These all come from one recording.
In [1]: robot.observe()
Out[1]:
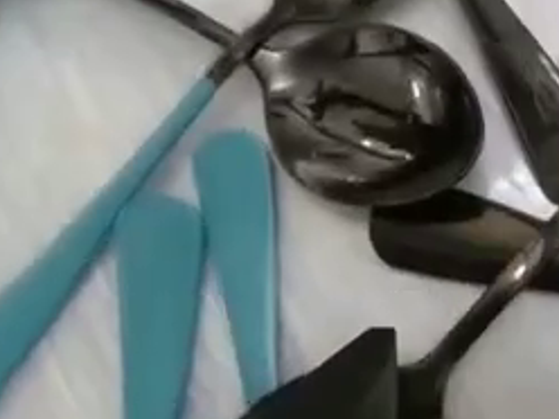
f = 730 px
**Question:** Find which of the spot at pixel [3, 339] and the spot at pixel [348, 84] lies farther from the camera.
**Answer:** the spot at pixel [3, 339]

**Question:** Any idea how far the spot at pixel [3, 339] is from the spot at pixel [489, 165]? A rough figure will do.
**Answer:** approx. 12 cm

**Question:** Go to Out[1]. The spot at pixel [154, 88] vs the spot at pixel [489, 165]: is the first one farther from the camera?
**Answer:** yes

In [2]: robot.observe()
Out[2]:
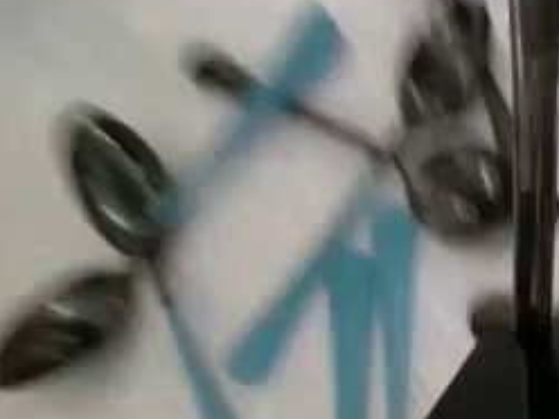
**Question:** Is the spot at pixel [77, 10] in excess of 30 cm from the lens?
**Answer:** yes

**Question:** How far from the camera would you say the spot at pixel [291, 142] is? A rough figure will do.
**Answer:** approx. 32 cm

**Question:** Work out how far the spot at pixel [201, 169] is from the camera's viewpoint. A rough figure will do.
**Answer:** approx. 33 cm

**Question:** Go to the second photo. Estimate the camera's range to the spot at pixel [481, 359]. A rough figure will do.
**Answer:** approx. 9 cm

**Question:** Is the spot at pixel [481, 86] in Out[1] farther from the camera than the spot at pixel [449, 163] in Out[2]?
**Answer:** no

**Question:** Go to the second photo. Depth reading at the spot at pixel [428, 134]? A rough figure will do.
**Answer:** approx. 28 cm

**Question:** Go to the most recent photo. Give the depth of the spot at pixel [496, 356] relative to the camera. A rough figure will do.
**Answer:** approx. 9 cm

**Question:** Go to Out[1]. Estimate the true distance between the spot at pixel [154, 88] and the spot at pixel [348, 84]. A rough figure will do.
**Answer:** approx. 5 cm

